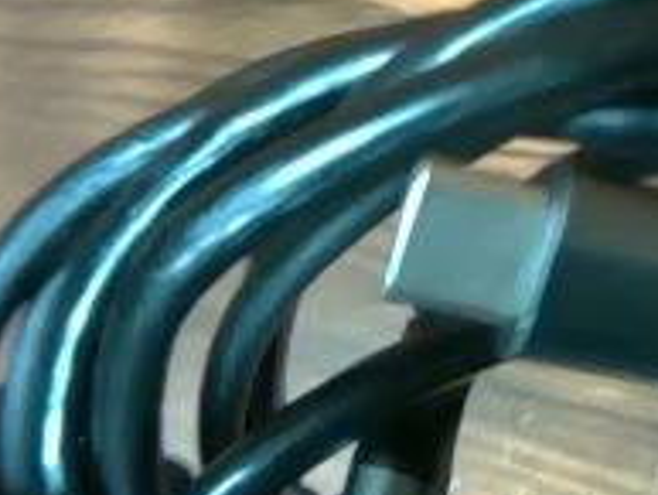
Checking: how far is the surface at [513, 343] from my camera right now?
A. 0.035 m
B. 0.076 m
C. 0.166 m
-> B
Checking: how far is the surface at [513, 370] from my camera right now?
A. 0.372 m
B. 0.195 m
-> B
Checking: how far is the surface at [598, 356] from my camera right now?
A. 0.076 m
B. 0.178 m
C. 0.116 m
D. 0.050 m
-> A
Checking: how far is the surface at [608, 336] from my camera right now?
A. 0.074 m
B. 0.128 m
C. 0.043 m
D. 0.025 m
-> A
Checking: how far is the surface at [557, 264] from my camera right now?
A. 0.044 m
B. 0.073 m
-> B
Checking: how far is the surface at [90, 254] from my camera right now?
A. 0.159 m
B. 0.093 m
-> B
